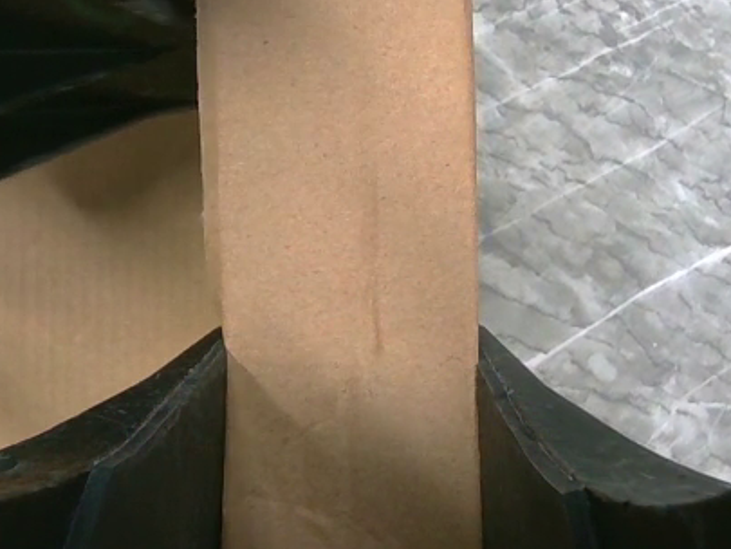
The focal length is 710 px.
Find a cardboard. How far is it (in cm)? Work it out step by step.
Pixel: (336, 85)
Opposite edges: (221, 301), (477, 292)
Apparent span = √((477 - 221)² + (301 - 292)²) = 256 px
Actual span ≈ 4.4 cm
Distance = focal length × actual span / apparent span = 710 × 4.4 / 256 = 12.2 cm
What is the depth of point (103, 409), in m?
0.10
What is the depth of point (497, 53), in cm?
22.3
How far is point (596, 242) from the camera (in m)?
0.22
